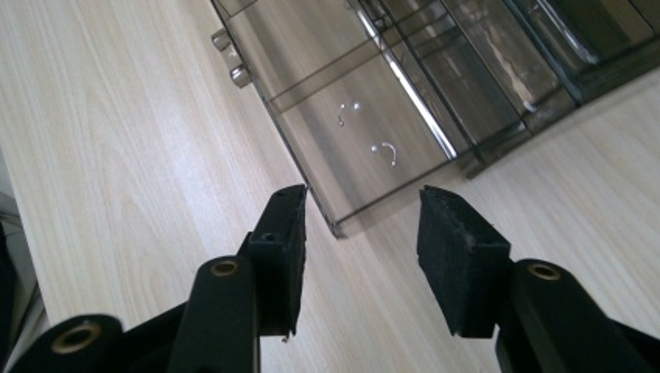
What's the distance from my viewpoint to the spot at pixel [45, 163]? Give it in inches.
Answer:
about 8.9 inches
how much further is the spot at pixel [117, 145] than the spot at pixel [307, 353] from the cam
Give it in inches.
Answer:
about 1.3 inches
From where this photo was taken, how far away is the spot at pixel [344, 355]? Give it in inches.
Answer:
about 7.5 inches
